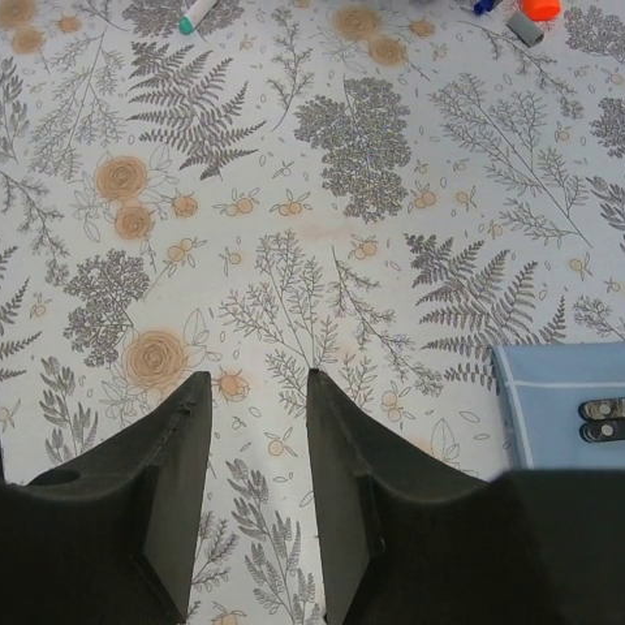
[INFO] the slim white pen distance along gripper axis: 15 in
[INFO] lateral move to align with the slim white pen: Left: 2 in
